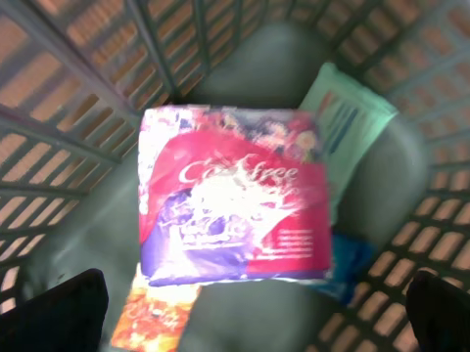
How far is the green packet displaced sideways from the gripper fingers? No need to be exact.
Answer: Close to 9cm right.
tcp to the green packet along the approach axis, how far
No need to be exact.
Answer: 21cm ahead.
